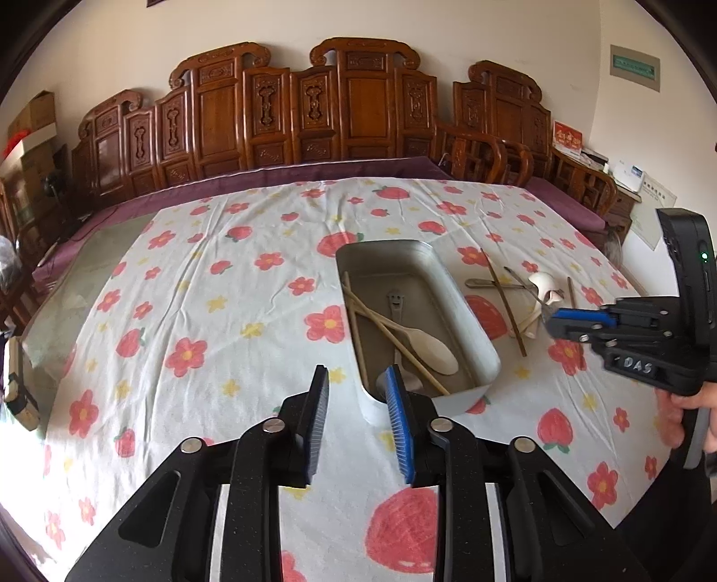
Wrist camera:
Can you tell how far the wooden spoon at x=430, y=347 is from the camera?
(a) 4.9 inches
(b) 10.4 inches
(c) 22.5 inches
(b)

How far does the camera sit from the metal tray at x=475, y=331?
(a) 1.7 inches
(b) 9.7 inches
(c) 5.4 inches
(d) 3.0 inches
(b)

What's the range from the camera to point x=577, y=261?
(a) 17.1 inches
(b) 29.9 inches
(a)

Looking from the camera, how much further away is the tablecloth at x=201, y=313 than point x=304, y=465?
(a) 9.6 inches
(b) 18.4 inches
(a)

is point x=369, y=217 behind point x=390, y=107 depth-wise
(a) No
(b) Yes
(a)

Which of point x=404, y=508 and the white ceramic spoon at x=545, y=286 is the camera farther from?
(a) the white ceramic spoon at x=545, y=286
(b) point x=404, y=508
(a)

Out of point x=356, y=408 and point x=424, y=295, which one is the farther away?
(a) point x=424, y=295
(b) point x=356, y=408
(a)

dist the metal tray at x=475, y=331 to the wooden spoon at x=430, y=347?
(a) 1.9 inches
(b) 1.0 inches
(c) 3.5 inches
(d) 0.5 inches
(a)

